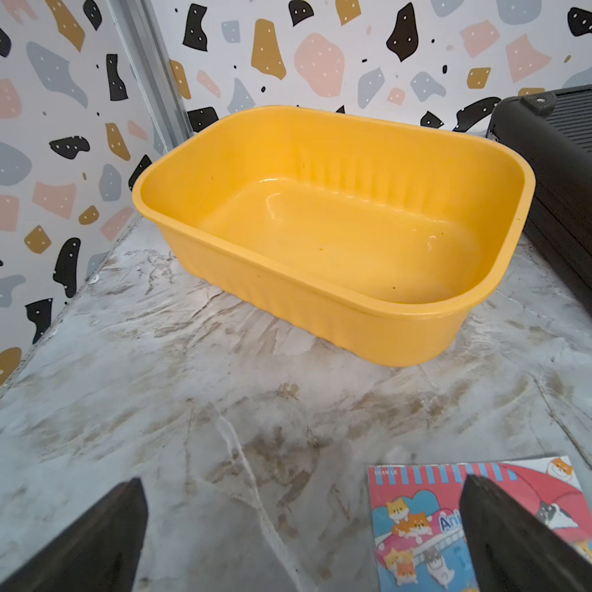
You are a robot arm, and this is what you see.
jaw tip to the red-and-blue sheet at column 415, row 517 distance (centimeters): 8.5
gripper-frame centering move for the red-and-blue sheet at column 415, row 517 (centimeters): 5.1 right, then 6.0 down
